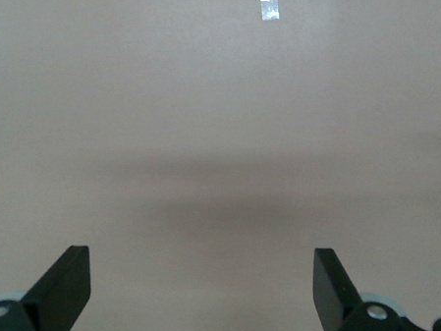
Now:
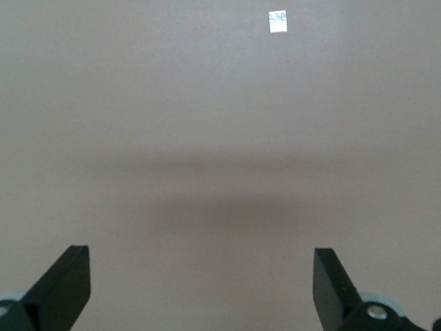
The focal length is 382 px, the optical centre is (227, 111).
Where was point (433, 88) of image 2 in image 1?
[423, 74]
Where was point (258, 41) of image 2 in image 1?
[251, 29]
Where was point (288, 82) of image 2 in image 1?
[280, 68]
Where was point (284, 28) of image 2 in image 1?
[276, 16]
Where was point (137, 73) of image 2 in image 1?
[131, 60]
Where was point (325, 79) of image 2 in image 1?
[317, 65]
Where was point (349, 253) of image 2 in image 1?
[341, 237]
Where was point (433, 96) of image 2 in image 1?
[423, 82]
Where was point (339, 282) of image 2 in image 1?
on the gripper
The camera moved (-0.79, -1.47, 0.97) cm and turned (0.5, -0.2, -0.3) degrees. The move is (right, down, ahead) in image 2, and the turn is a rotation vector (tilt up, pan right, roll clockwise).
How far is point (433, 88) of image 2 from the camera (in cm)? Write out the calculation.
Match in image 1: (423, 74)
Lens distortion: small
Without the rotation = (423, 74) rotated by (-0.5, 0.2, 0.3) degrees = (425, 78)
Disparity in y = 78 - 88 = -10 px
Pixels from centre = 78 - 111 = -33 px
Depth = (focal length × move down - pixels from centre × move ahead) / disparity = (382 × (-1.47) - (-33) × 0.97) / (-10) = (-561.54 - (-32.01)) / (-10) = -529.53 / (-10) = 53.0 cm
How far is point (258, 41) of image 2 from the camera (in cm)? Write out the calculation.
Match in image 1: (251, 29)
Lens distortion: small
Without the rotation = (251, 29) rotated by (-0.5, 0.2, 0.3) degrees = (253, 33)
Disparity in y = 33 - 41 = -8 px, too small to triangulate
Depth ≈ 54.1 cm
